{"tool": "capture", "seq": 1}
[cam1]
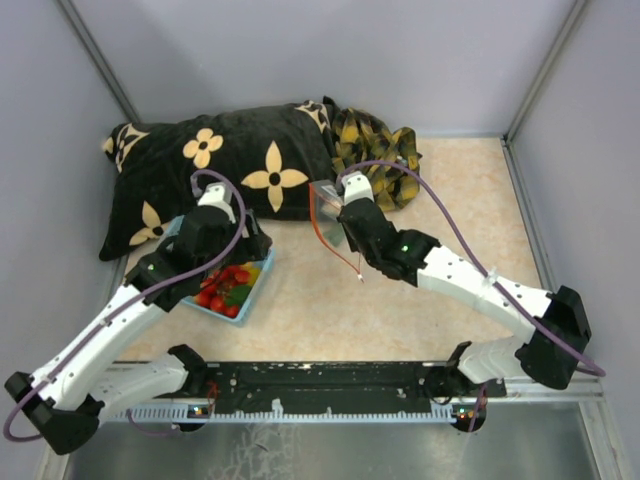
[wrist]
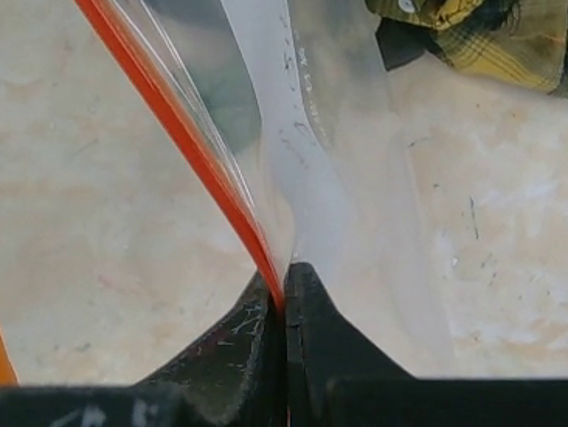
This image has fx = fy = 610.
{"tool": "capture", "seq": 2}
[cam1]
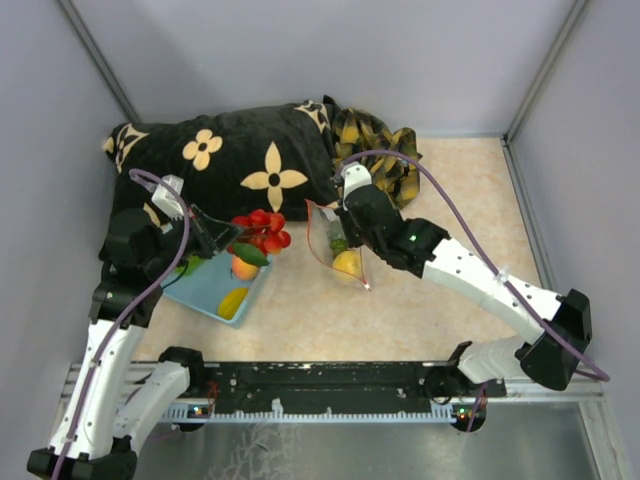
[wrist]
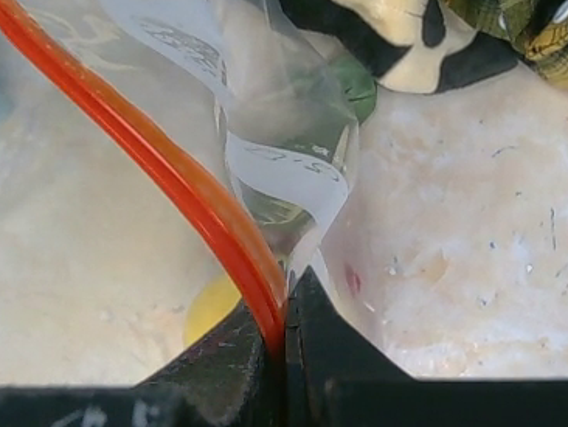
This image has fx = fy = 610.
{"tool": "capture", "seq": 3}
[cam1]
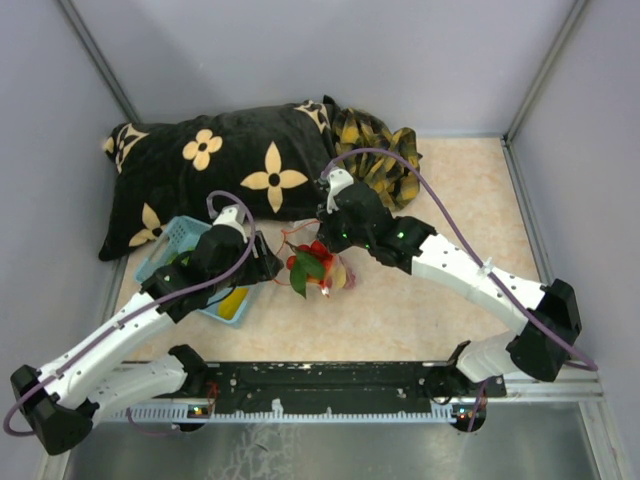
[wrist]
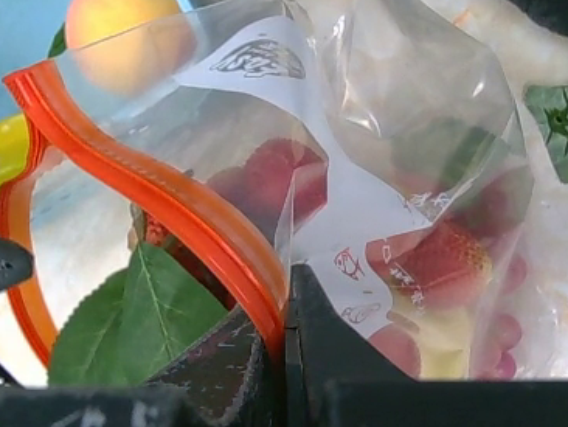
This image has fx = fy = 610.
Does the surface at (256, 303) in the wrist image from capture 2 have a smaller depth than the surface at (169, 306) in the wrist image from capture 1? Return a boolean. true
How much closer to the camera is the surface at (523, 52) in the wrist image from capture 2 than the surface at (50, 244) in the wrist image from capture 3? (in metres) 0.181 m
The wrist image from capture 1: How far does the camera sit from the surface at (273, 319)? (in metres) 0.108 m
